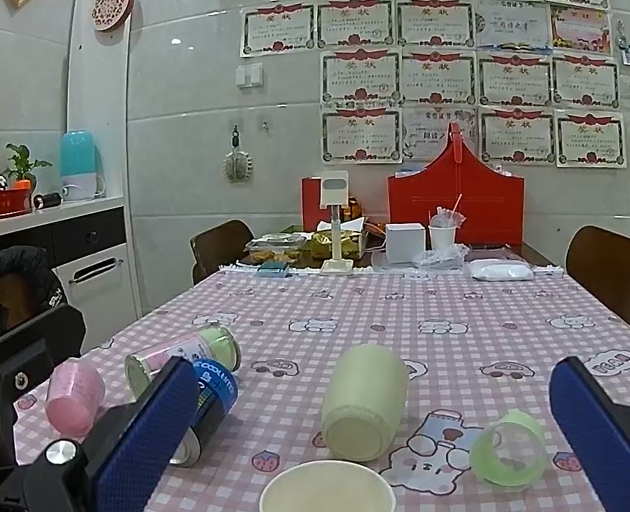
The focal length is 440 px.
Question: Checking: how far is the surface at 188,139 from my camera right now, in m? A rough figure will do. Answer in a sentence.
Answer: The range from the camera to the surface at 188,139 is 1.6 metres.

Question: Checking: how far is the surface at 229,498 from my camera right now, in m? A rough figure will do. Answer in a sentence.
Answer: The range from the camera to the surface at 229,498 is 0.3 metres.

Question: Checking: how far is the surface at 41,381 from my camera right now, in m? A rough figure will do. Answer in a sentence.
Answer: The range from the camera to the surface at 41,381 is 0.1 metres.

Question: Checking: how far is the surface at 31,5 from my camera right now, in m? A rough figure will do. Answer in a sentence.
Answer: The range from the camera to the surface at 31,5 is 1.3 metres.

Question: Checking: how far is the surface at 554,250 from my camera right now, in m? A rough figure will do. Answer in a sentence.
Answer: The range from the camera to the surface at 554,250 is 1.4 metres.

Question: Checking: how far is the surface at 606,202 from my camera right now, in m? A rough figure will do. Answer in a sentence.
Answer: The range from the camera to the surface at 606,202 is 1.3 metres.

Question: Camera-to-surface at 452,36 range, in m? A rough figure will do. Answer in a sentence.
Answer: The surface at 452,36 has a depth from the camera of 1.3 metres.

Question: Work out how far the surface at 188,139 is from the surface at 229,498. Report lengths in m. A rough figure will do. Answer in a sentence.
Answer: A string stretched from the surface at 188,139 to the surface at 229,498 would measure 1.5 metres.

